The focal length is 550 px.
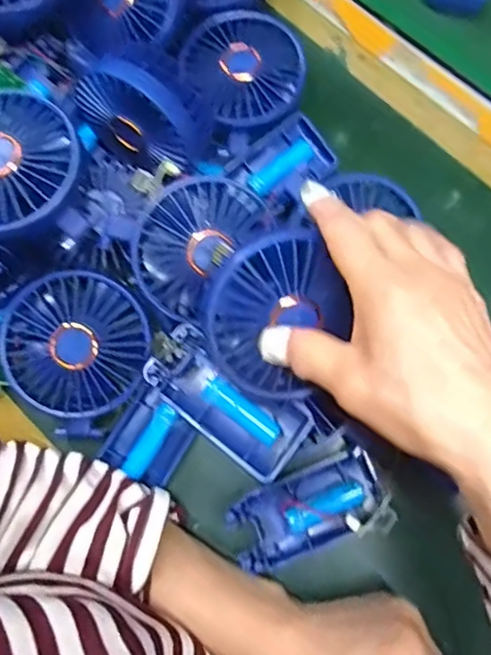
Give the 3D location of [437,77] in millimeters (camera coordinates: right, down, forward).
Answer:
(148, -192, 398)

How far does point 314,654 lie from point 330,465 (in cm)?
9.7

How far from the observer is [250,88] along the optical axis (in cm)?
36.0

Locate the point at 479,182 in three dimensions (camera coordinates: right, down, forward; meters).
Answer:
(0.168, -0.105, 0.379)

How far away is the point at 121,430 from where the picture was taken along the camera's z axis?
357mm

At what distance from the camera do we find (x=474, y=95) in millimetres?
398

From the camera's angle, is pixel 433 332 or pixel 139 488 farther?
pixel 139 488

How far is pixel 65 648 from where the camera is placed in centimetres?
22.4

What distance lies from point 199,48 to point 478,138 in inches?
8.37

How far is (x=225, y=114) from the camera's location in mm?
359

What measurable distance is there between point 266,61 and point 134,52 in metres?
0.089

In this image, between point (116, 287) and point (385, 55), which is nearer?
point (116, 287)

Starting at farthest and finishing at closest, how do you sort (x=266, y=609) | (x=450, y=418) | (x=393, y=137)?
1. (x=393, y=137)
2. (x=266, y=609)
3. (x=450, y=418)

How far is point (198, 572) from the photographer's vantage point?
32.1cm

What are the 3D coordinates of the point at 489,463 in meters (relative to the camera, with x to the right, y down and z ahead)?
(0.089, 0.048, 0.202)

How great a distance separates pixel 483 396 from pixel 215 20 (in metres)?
0.312

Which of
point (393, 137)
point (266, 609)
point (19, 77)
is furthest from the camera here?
point (393, 137)

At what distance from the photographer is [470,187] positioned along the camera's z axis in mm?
379

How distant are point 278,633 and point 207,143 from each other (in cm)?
29.1

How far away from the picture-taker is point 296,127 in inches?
14.10

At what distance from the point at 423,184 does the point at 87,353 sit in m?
0.257

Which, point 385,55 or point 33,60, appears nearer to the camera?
point 33,60

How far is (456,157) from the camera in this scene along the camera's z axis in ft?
1.258
